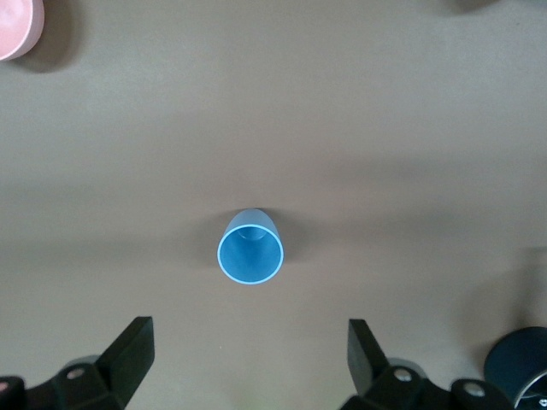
> whats closer to the camera the spot at pixel (217, 315) or the spot at pixel (244, 98)
spot at pixel (244, 98)
> What distance separates the spot at pixel (303, 264) from the spot at pixel (454, 139)? I need it in inches. Leave out the unit.
11.2
> I need to know which is nearer the camera, the spot at pixel (361, 367) or the spot at pixel (303, 264).
spot at pixel (361, 367)
> How far from the camera would you say the spot at pixel (31, 142) is? I need it in inches. Leave out the unit.
18.0
